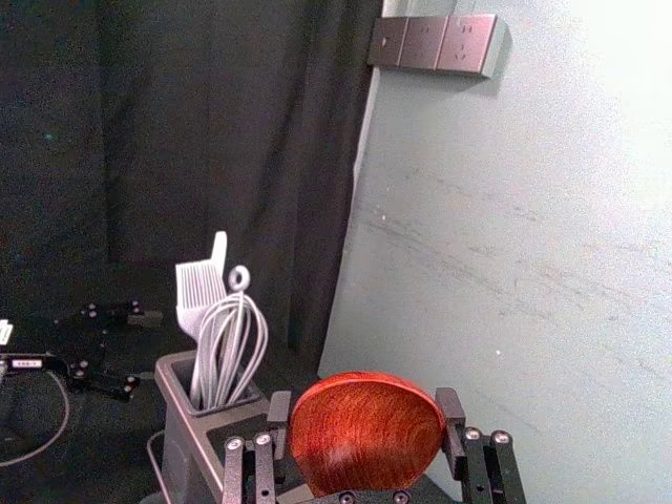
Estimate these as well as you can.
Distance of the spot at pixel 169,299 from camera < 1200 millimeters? Yes
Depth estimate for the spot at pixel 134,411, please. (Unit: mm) ~472 millimeters
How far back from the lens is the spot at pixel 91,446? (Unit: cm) ~41.5 centimeters
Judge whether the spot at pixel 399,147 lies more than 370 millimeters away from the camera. Yes
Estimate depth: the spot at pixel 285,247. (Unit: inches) ~37.9 inches
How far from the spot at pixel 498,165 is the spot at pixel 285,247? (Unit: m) ~0.494 meters
